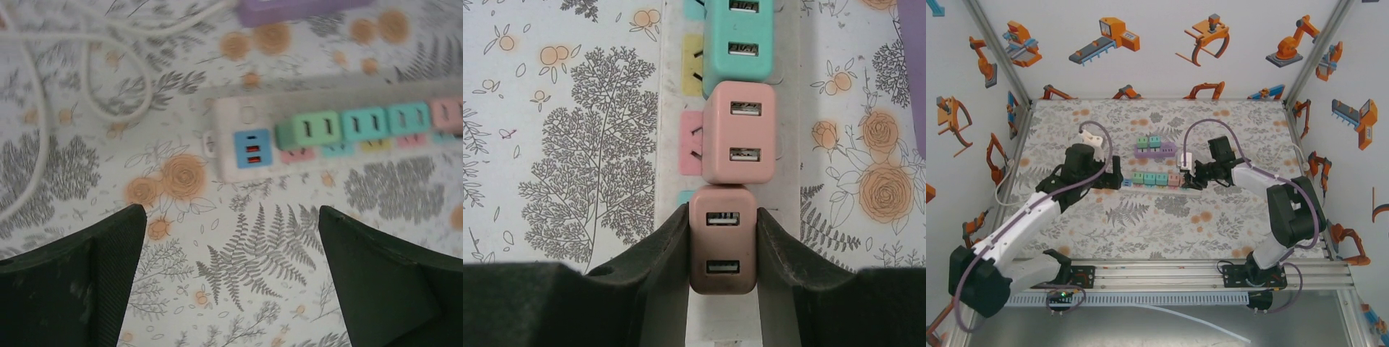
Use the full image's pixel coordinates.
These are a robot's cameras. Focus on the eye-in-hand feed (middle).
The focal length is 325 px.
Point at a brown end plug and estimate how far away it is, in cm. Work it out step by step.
Position in the image: (723, 256)
Endpoints: (723, 186), (723, 294)
Size in the image = 294 - 186 = 108 px
Physical size ≈ 4.1 cm
Depth = focal length · physical size / size in the image = 325 · 4.1 / 108 = 12.3 cm
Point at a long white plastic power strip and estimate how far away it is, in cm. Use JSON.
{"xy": [788, 99], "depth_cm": 18.0}
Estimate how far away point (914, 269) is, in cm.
3.5
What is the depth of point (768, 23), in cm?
13.0
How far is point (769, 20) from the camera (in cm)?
13.0
